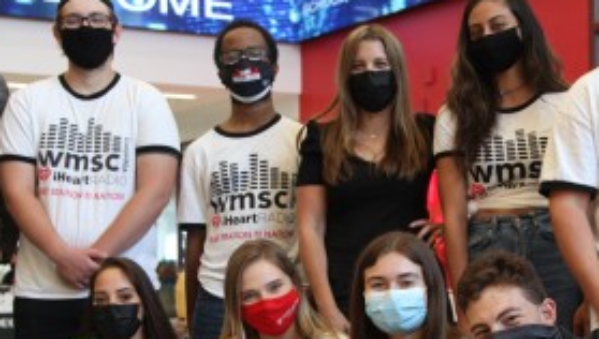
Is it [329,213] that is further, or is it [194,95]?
[194,95]

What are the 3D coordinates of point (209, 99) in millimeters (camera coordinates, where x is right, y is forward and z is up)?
(-938, 13136, 728)

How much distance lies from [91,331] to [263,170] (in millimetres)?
660

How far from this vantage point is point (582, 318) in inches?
115

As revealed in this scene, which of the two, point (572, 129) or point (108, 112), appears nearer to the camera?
point (572, 129)

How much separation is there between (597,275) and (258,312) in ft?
2.83

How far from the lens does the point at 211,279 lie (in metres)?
3.54

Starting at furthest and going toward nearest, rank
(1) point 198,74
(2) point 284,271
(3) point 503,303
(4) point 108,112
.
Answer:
1. (1) point 198,74
2. (4) point 108,112
3. (2) point 284,271
4. (3) point 503,303

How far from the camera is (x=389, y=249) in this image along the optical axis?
272 cm

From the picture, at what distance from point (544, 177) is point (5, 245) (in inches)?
69.8

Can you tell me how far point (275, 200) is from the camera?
3534mm

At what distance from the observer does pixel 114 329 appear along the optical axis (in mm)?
3277

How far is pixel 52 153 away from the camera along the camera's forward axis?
358 cm

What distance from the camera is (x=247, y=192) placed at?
3552 millimetres

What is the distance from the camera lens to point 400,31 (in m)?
11.4

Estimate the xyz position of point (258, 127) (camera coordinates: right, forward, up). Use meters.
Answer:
(-0.12, 3.64, 0.12)

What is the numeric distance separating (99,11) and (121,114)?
0.98ft

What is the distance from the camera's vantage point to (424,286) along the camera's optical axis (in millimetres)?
2695

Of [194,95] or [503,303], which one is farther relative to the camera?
[194,95]

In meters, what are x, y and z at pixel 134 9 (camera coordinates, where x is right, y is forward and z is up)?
(-1.54, 11.84, 1.49)

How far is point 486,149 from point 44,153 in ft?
4.25

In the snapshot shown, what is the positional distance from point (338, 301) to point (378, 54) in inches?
26.7

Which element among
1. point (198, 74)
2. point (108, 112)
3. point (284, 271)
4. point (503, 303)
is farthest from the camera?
point (198, 74)
